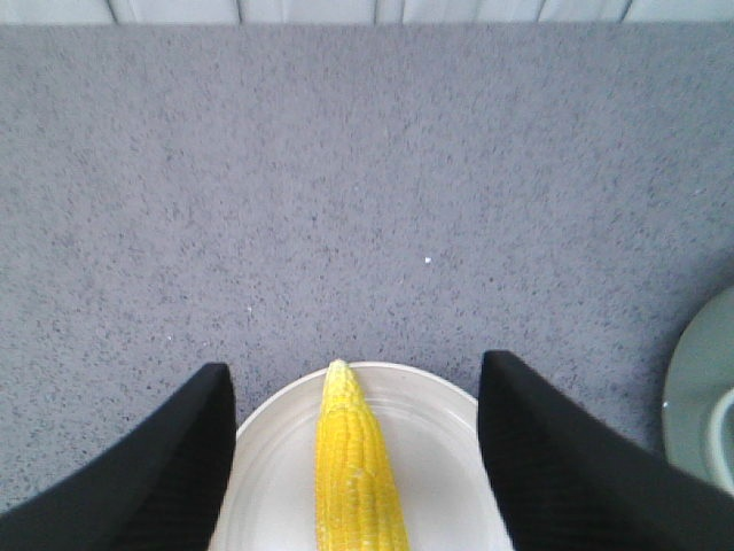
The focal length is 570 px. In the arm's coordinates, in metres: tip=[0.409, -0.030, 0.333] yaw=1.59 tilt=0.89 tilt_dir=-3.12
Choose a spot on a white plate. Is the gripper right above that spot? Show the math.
White plate: pixel (427, 416)
Spot straight below the gripper: (347, 503)
Gap right in the image ~ 0.050 m
Gap up in the image ~ 0.054 m
Image right, in the arm's axes = (cos(yaw), sin(yaw)) = (cos(1.59), sin(1.59)) = (-0.019, 1.000)
Image up, in the arm's axes = (-sin(yaw), cos(yaw)) = (-1.000, -0.019)
Move = gap right * image right + gap up * image up = 0.050 * (-0.019, 1.000) + 0.054 * (-1.000, -0.019) = (-0.055, 0.049) m
New position = tip + move = (0.409, -0.030) + (-0.055, 0.049) = (0.354, 0.019) m
Length of the move = sqrt((-0.055)**2 + 0.049**2) = 0.074 m
Lined up (within 0.02 m)? 0.074 >= 0.02, so no
